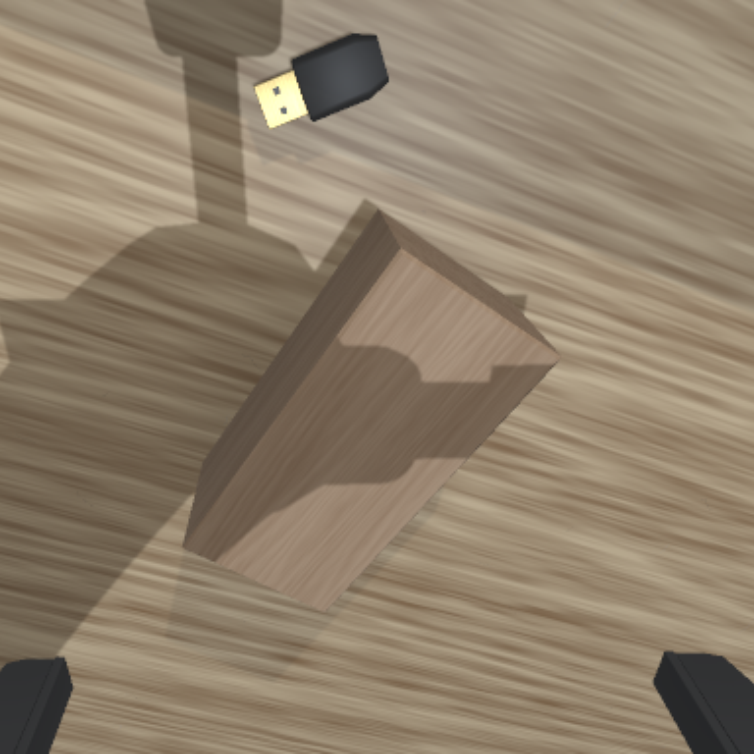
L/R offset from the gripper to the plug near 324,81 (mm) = 5 to the left
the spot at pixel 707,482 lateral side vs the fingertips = right
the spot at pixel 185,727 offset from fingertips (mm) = 72 to the left, 203 down and 119 forward
